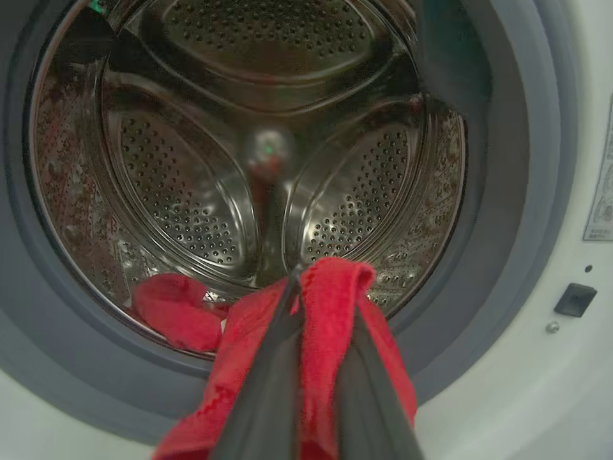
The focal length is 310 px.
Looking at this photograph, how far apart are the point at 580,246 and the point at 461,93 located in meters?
0.117

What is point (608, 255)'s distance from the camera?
0.595 ft

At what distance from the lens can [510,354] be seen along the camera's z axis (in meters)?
0.203

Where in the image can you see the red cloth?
(332, 281)

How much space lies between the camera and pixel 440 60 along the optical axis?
0.606ft

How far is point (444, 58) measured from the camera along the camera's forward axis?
0.597 feet

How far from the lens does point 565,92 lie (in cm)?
14.3

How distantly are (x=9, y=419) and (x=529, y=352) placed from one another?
0.338 metres

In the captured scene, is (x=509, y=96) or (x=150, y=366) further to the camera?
(x=150, y=366)

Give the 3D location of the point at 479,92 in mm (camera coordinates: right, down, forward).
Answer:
(100, -79, 178)

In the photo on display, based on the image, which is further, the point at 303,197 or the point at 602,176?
the point at 303,197

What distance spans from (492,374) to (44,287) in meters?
0.300

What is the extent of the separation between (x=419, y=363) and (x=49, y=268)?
0.255 metres

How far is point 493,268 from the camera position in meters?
0.187

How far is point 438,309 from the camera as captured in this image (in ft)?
0.721

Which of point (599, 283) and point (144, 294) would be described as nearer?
point (599, 283)

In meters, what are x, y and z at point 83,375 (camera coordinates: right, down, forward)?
(-0.133, 0.087, 0.179)

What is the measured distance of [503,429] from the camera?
21.6 centimetres
